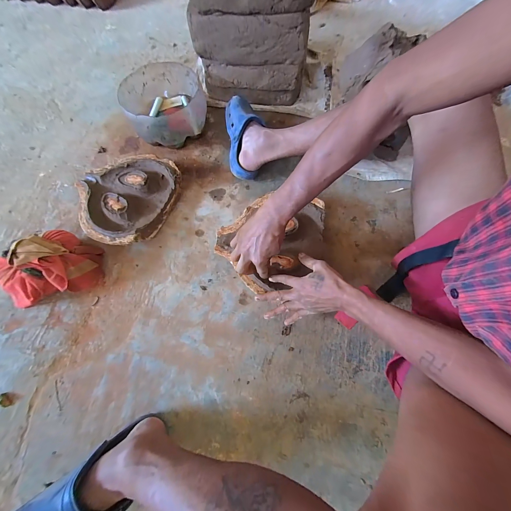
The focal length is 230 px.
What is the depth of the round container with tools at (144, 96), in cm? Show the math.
Opposite edges: (118, 102), (206, 102)
Physical size ~ 27.5 cm
Apparent size = 206 - 118 = 88 px
Distance = focal length * physical size / apparent size = 230 * 27.5 / 88 = 71.9 cm
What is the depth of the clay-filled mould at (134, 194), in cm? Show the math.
Opposite edges: (77, 189), (181, 189)
Physical size ~ 28.9 cm
Apparent size = 181 - 77 = 104 px
Distance = focal length * physical size / apparent size = 230 * 28.9 / 104 = 63.9 cm
